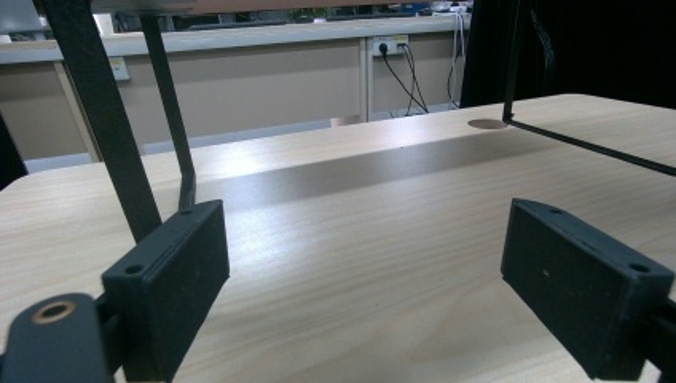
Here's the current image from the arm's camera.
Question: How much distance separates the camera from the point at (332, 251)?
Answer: About 8.4 in

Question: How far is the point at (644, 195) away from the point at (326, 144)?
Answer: About 11.3 in

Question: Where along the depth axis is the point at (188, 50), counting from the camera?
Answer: About 48.2 in

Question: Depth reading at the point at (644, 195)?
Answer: About 10.3 in

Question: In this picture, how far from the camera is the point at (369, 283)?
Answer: About 7.4 in

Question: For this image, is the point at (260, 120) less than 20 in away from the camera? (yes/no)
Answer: No

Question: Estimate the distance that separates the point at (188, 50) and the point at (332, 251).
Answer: About 49.6 in

